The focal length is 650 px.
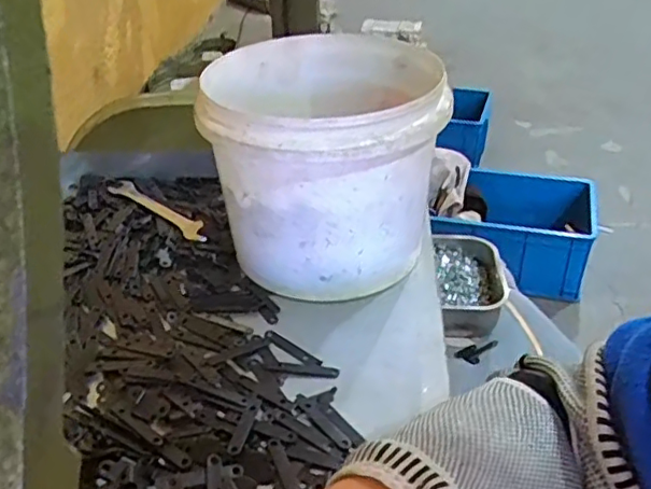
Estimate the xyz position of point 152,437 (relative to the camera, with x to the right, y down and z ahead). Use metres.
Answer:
(-0.106, 0.118, 0.393)

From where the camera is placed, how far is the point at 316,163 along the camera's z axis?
42.0 cm

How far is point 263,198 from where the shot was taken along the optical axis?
1.523 feet

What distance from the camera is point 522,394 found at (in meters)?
0.330

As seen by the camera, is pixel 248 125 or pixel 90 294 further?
pixel 90 294

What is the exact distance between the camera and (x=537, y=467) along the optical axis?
0.967 ft

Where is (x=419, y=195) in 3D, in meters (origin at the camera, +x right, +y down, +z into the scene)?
(0.070, -0.037, 0.487)

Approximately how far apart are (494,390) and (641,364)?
7.0cm

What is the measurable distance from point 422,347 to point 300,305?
10.2 centimetres

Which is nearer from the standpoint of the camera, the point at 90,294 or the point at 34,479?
the point at 34,479

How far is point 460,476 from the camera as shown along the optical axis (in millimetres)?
281

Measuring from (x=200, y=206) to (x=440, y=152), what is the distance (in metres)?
1.355

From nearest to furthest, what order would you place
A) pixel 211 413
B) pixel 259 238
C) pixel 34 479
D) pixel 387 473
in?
pixel 34 479 → pixel 387 473 → pixel 211 413 → pixel 259 238

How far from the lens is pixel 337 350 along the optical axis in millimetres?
463

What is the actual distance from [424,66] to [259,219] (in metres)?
0.186

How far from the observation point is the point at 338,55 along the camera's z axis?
0.577 m

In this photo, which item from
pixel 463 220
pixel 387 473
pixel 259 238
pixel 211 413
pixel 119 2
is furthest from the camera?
pixel 119 2

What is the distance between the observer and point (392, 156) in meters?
0.435

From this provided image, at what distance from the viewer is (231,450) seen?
38.3 cm

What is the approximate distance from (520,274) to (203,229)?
1308 millimetres

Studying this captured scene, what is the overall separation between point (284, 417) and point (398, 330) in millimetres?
118

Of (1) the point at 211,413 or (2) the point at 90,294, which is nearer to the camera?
(1) the point at 211,413

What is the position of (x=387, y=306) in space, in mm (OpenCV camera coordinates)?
(48, 48, 504)
